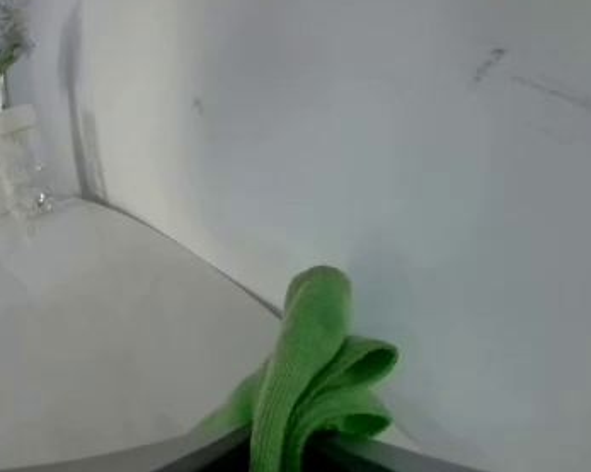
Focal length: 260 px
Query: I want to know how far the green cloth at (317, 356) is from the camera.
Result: approx. 9 centimetres
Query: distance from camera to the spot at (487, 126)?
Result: approx. 8 centimetres
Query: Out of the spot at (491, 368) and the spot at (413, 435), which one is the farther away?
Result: the spot at (413, 435)
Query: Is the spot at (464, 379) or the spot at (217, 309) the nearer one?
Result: the spot at (464, 379)
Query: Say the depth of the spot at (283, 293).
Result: approx. 16 centimetres
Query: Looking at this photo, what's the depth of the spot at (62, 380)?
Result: approx. 10 centimetres
